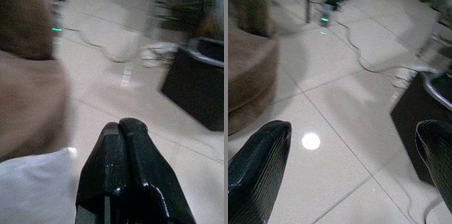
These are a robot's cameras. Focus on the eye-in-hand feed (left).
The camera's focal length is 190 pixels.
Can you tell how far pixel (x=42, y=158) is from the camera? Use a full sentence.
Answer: The distance from the camera to pixel (x=42, y=158) is 0.422 metres.
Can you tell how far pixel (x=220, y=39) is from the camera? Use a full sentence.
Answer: The distance from the camera to pixel (x=220, y=39) is 0.972 metres.
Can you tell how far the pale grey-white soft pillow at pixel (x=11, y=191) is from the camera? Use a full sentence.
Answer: The distance from the camera to the pale grey-white soft pillow at pixel (x=11, y=191) is 0.386 metres.
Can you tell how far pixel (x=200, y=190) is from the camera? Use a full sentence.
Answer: The distance from the camera to pixel (x=200, y=190) is 0.834 metres.
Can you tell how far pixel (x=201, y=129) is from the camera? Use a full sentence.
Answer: The distance from the camera to pixel (x=201, y=129) is 1.055 metres.
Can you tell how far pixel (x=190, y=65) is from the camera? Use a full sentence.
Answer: The distance from the camera to pixel (x=190, y=65) is 0.995 metres.
